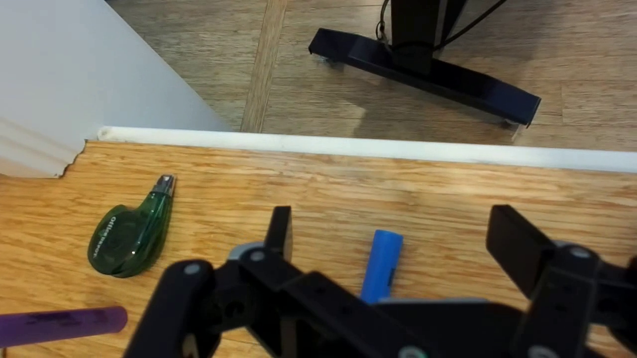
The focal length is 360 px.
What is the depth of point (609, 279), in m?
0.11
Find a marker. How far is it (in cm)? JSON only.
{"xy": [381, 266], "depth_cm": 22.3}
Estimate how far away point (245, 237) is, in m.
0.27
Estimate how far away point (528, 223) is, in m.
0.14
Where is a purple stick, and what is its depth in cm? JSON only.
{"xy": [61, 326], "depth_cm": 21.6}
